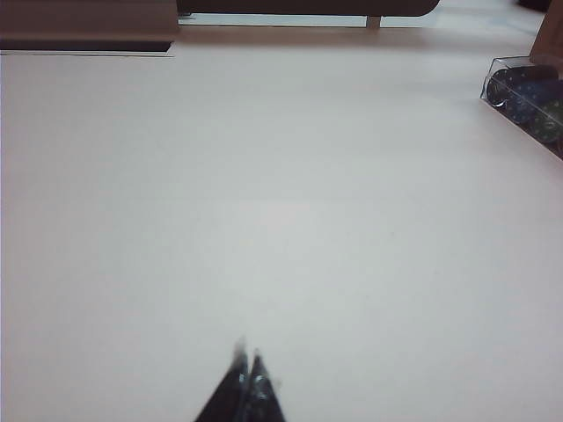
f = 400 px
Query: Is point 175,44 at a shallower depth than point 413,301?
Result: No
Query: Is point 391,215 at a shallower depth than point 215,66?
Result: Yes
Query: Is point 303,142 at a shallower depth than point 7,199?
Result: No
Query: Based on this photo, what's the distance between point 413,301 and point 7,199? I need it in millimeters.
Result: Approx. 311 mm
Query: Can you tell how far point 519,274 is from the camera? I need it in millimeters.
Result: Approx. 266 mm
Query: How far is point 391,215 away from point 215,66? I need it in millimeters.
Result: Approx. 356 mm
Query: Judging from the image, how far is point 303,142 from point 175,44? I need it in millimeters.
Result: Approx. 341 mm
